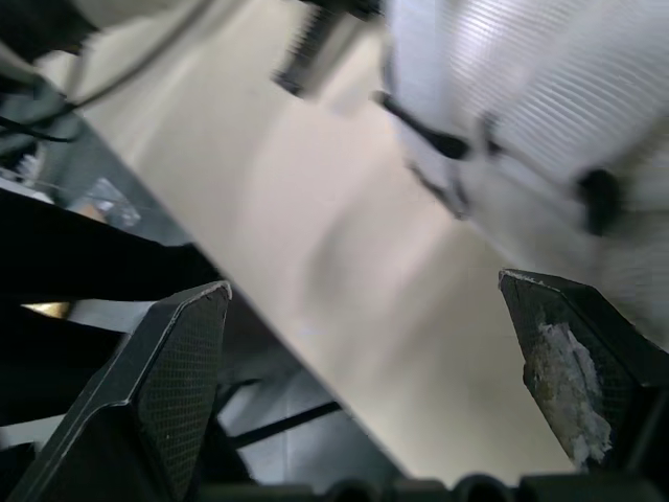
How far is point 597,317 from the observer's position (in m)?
0.068

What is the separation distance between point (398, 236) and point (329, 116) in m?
0.080

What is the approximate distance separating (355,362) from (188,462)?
9.8 cm

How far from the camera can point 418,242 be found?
17.1 centimetres

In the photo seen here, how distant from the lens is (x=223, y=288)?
0.341ft

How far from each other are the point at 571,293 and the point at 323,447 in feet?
2.850

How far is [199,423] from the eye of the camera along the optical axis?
80 mm

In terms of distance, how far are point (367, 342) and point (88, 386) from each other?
118mm

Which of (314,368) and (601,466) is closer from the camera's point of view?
(601,466)

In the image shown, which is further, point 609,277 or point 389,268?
point 389,268

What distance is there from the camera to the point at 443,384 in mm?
149

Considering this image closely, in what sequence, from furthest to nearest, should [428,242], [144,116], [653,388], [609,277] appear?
[144,116] → [428,242] → [609,277] → [653,388]

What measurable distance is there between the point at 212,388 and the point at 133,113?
0.897 feet

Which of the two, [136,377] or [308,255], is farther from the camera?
[308,255]

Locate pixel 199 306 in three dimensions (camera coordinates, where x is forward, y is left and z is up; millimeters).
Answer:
(86, 29, -11)

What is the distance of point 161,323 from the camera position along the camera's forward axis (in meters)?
0.073

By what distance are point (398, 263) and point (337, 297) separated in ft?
0.102

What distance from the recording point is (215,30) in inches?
11.11

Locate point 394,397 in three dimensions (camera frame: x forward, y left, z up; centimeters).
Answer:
(15.4, -2.2, -5.4)

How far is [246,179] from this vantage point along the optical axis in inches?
9.04

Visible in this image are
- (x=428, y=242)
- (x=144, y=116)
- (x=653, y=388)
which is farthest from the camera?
(x=144, y=116)

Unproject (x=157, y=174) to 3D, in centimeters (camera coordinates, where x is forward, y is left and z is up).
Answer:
(26.3, 11.6, 5.1)

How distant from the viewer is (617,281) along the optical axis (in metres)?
0.086
